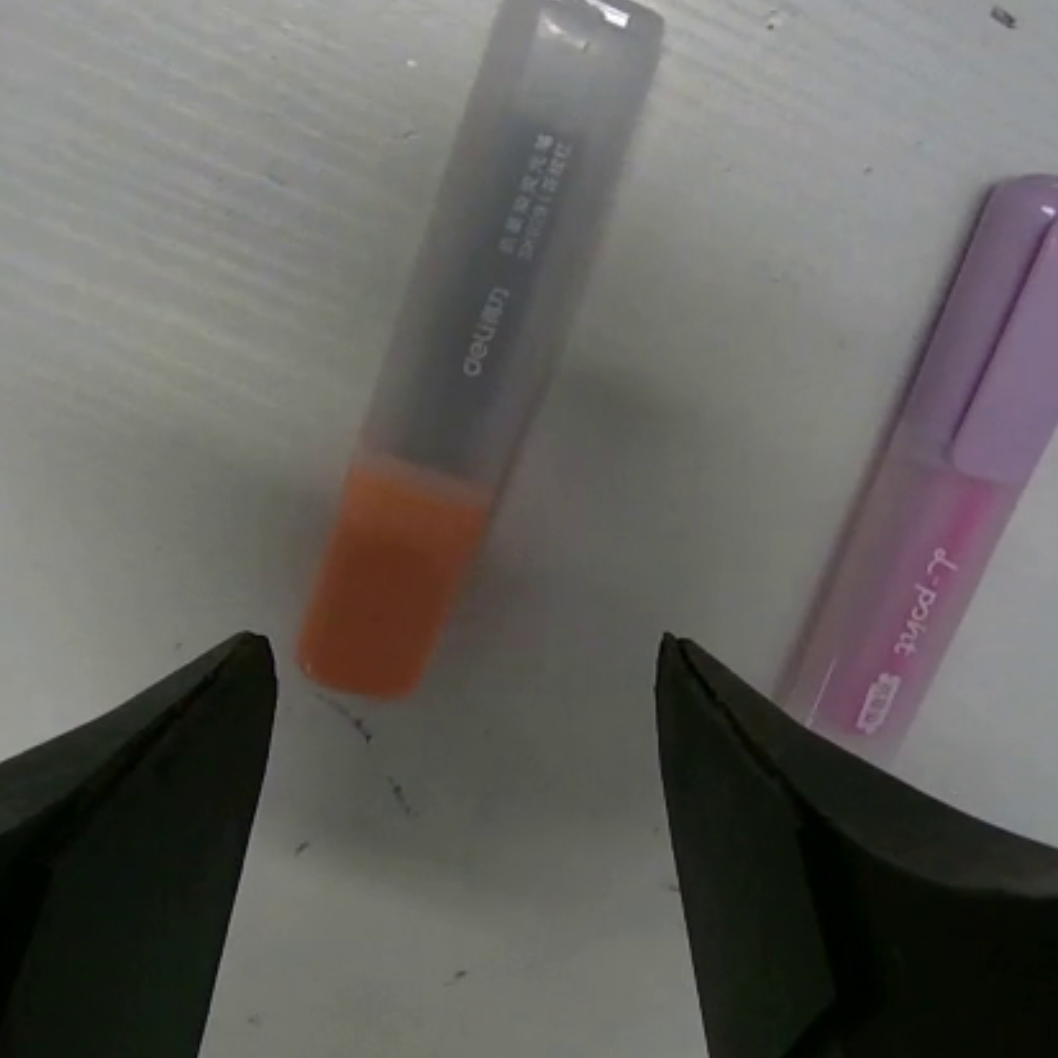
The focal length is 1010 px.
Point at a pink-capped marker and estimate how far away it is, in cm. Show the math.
Position in the image: (1054, 249)
Edges: (896, 429), (1024, 488)
Apparent size = √((1024 - 896)² + (488 - 429)²) = 141 px
Actual size ≈ 2.2 cm
Distance from the camera = focal length × actual size / apparent size = 1010 × 2.2 / 141 = 15.8 cm
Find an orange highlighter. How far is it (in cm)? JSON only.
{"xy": [569, 57], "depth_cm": 14.4}
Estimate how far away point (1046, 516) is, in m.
0.181
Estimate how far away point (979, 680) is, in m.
0.197
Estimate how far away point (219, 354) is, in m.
0.166
